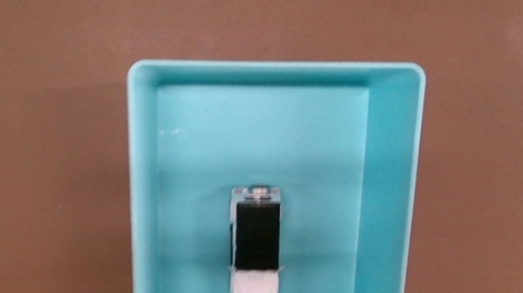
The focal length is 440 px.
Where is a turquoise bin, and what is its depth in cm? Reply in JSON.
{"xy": [326, 132], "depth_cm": 45.3}
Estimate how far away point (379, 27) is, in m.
0.432
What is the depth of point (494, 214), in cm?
46.8
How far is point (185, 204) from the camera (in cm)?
47.1
